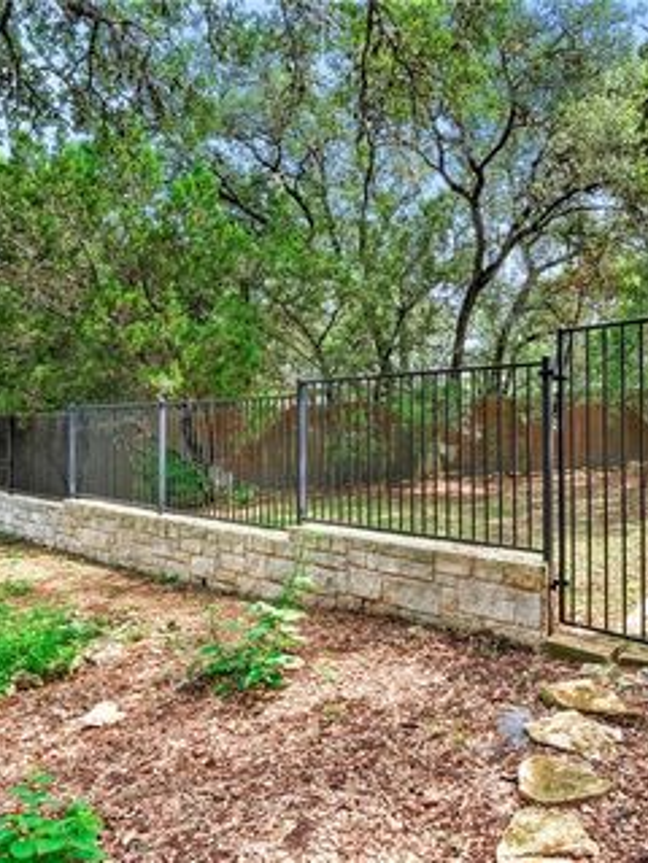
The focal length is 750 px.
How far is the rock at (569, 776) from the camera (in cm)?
260.0
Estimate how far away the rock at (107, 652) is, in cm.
460.7
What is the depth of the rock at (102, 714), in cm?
367.1
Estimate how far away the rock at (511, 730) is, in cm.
308.6
